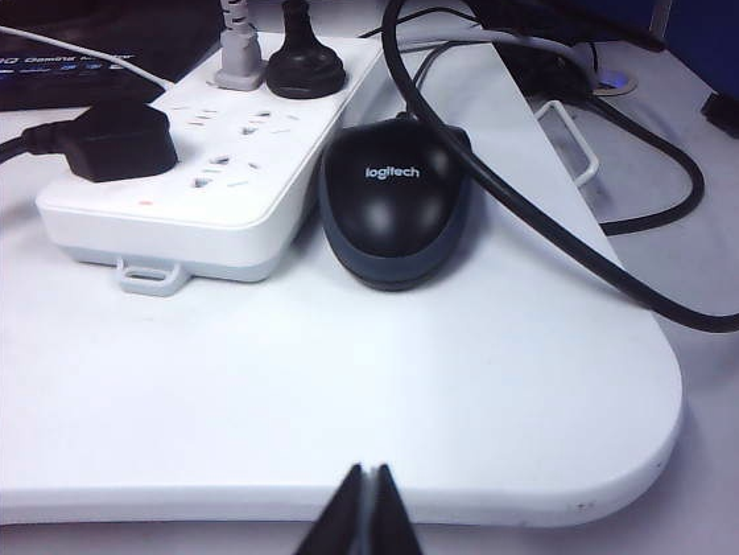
the power strip at column 207, row 172 left/right of gripper: Left.
fingertips to the power strip at column 207, row 172 along approach axis: 15cm.
